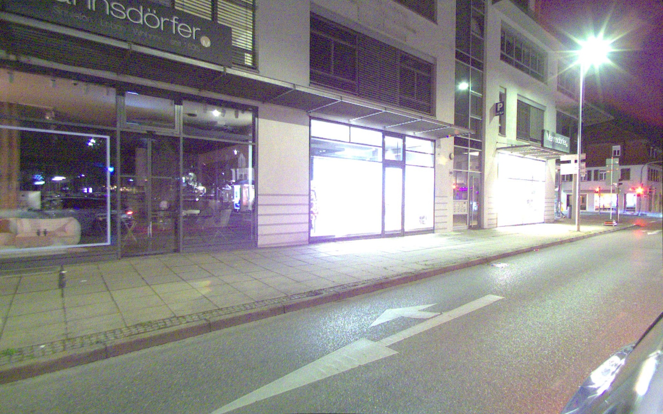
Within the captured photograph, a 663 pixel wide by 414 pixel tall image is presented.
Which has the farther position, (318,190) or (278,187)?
(318,190)

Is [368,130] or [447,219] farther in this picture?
[447,219]

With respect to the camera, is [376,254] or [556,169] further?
[556,169]

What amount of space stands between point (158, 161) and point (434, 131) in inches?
428

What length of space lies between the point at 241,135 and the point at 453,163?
11.1 metres

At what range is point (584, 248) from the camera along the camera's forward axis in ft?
34.9

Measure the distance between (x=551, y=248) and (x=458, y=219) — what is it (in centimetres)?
645

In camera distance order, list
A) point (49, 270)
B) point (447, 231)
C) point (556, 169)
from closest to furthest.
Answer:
point (49, 270), point (447, 231), point (556, 169)

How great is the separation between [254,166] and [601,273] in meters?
7.91

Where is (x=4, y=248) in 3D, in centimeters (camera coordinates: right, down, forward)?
(-566, 77, 602)

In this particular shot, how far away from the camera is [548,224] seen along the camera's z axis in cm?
1872

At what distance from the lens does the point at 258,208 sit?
8650 millimetres

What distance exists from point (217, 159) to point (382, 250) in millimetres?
7781

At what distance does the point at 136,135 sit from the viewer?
281 inches

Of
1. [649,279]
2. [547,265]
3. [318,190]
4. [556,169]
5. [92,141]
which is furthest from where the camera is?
[556,169]

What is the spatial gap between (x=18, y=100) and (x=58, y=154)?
423 inches

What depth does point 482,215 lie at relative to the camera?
1584 cm

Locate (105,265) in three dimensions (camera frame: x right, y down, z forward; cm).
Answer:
(-403, 109, 624)

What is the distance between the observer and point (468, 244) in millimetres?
10396

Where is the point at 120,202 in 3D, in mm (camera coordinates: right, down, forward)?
(-4141, -8, 6870)

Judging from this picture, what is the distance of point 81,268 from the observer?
5931 millimetres

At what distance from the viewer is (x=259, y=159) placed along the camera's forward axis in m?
8.66

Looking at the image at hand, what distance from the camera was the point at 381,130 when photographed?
37.5 feet
